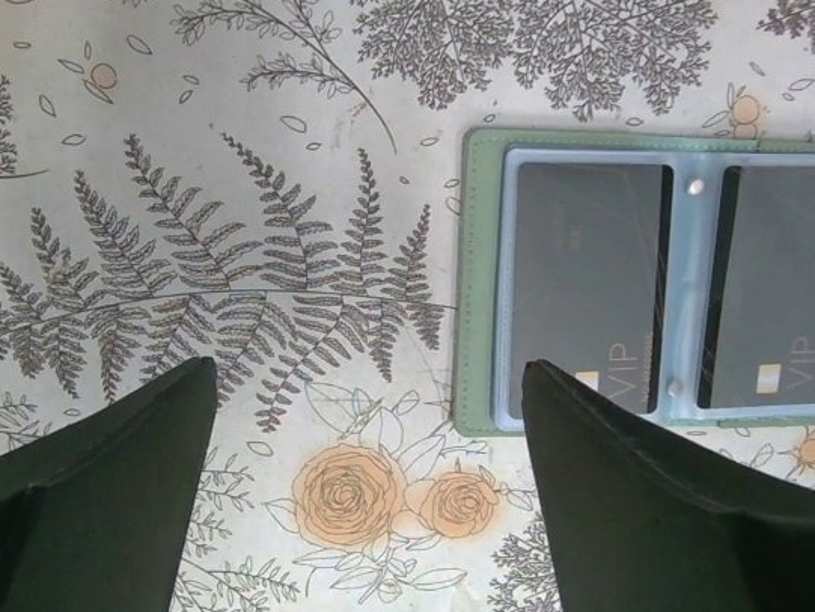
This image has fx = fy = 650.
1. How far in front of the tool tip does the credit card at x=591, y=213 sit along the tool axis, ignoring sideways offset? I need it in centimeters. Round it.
7 centimeters from the fingertips.
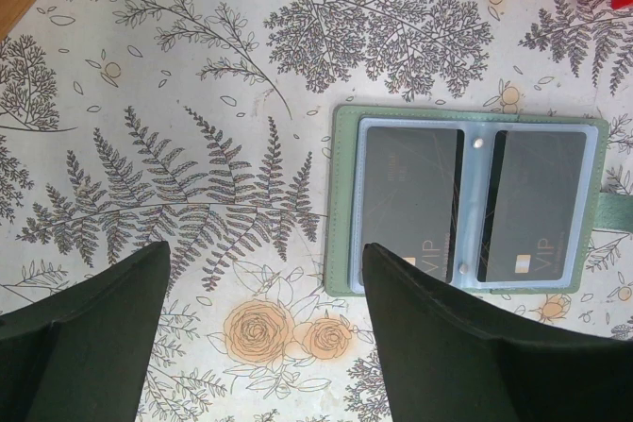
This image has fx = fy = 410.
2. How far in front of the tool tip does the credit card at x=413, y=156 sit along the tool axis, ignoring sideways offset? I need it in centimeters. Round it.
7 centimeters from the fingertips.
